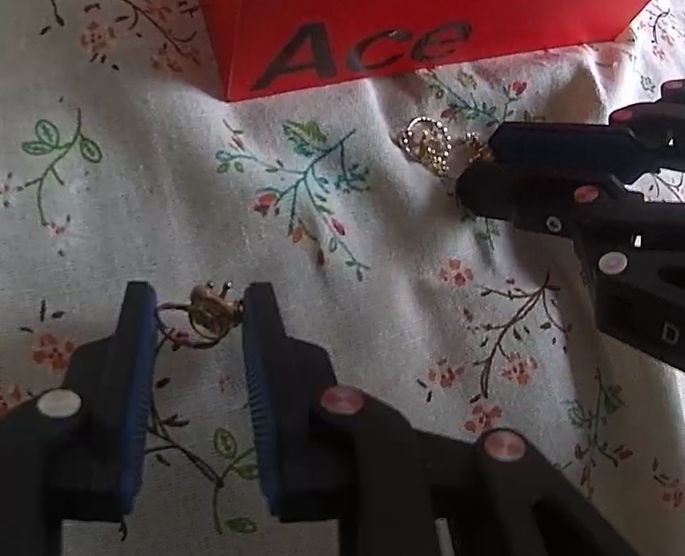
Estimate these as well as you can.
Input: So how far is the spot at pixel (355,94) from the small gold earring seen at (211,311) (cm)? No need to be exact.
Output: roughly 8 cm
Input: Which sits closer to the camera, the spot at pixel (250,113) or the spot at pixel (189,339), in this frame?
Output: the spot at pixel (189,339)
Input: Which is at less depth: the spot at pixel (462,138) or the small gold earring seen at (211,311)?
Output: the small gold earring seen at (211,311)
